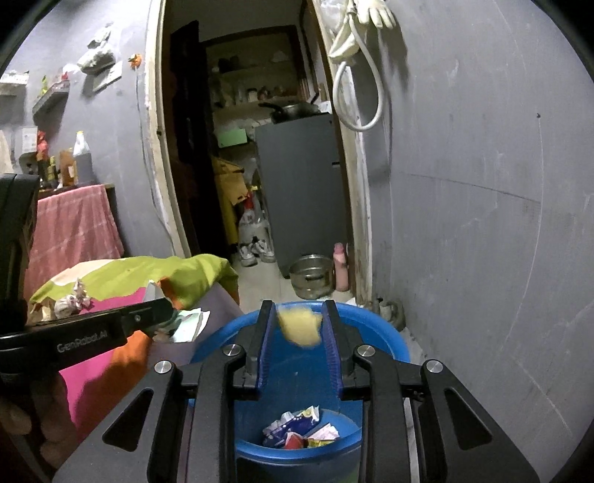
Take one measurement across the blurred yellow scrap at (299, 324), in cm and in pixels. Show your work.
Real size ≈ 2.0 cm
Edge pixels: (299, 307), (299, 346)
Apparent size = 346 - 307 = 39 px
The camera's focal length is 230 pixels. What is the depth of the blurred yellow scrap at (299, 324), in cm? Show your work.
Distance = focal length · real size / apparent size = 230 · 2.0 / 39 = 11.8 cm
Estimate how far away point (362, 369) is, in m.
0.07
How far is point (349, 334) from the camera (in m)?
0.09
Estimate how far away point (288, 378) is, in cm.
38.3
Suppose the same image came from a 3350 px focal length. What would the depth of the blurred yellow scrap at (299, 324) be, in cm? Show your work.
Distance = focal length · real size / apparent size = 3350 · 2.0 / 39 = 171.8 cm
